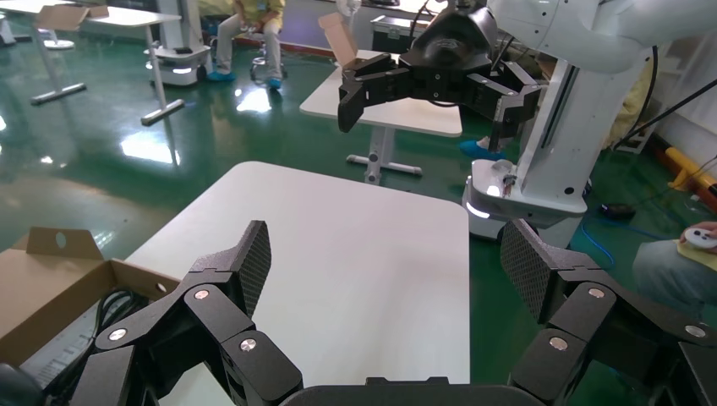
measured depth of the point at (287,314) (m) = 0.6
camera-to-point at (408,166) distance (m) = 2.6
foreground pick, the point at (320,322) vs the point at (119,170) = point at (320,322)
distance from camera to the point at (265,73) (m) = 3.9
